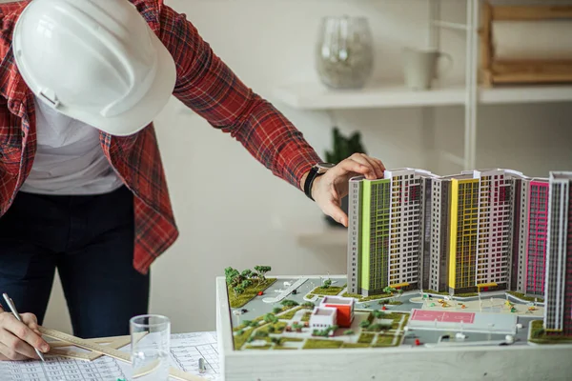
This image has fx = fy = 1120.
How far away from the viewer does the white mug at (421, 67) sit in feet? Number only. 10.8
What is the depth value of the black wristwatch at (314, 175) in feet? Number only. 8.0
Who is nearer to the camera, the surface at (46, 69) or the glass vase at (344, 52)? surface at (46, 69)
